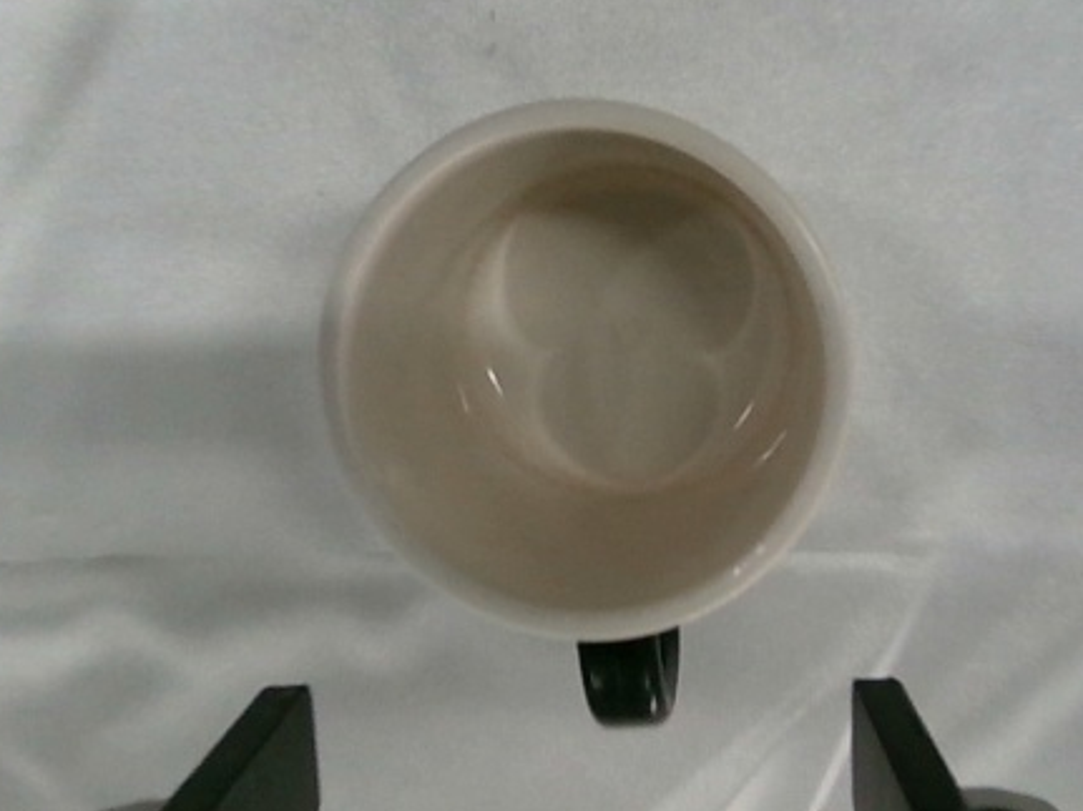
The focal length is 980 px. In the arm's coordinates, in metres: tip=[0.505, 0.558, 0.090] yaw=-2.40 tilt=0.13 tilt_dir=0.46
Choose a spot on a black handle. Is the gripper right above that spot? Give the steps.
Black handle: pixel (631, 676)
Where the gripper would land: (649, 548)
Offset right in the picture ≈ 0.000 m
Offset up in the picture ≈ -0.023 m
Picture right, in the arm's axes = (cos(yaw), sin(yaw)) = (cos(-2.40), sin(-2.40)) = (-0.737, -0.675)
Picture up, in the arm's axes = (-sin(yaw), cos(yaw)) = (0.675, -0.737)
Move = offset right × picture right + offset up × picture up = 0.000 × (-0.737, -0.675) + (-0.023) × (0.675, -0.737) = (-0.016, 0.017) m
Goal = tip + move = (0.505, 0.558) + (-0.016, 0.017) = (0.489, 0.575) m
Distance to move = √((-0.016)² + 0.017²) = 0.023 m
Lined up (within 0.02 m)? 0.023 ≥ 0.02, so no
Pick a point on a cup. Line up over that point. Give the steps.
Cup: pixel (586, 332)
Where the gripper would land: (649, 548)
Offset right in the picture ≈ -0.014 m
Offset up in the picture ≈ 0.057 m
Picture right, in the arm's axes = (cos(yaw), sin(yaw)) = (cos(-2.40), sin(-2.40)) = (-0.737, -0.675)
Picture up, in the arm's axes = (-sin(yaw), cos(yaw)) = (0.675, -0.737)
Move = offset right × picture right + offset up × picture up = -0.014 × (-0.737, -0.675) + 0.057 × (0.675, -0.737) = (0.049, -0.033) m
Goal = tip + move = (0.505, 0.558) + (0.049, -0.033) = (0.554, 0.525) m
Distance to move = √(0.049² + (-0.033)²) = 0.059 m
Lined up already (within 0.02 m)? 0.059 ≥ 0.02, so no
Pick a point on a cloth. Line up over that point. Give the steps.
Cloth: pixel (1074, 23)
Where the gripper would land: (649, 548)
Offset right in the picture ≈ 0.105 m
Offset up in the picture ≈ 0.131 m
Picture right, in the arm's axes = (cos(yaw), sin(yaw)) = (cos(-2.40), sin(-2.40)) = (-0.737, -0.675)
Picture up, in the arm's axes = (-sin(yaw), cos(yaw)) = (0.675, -0.737)
Move = offset right × picture right + offset up × picture up = 0.105 × (-0.737, -0.675) + 0.131 × (0.675, -0.737) = (0.011, -0.167) m
Goal = tip + move = (0.505, 0.558) + (0.011, -0.167) = (0.516, 0.391) m
Distance to move = √(0.011² + (-0.167)²) = 0.167 m
Lined up already (within 0.02 m)? 0.167 ≥ 0.02, so no
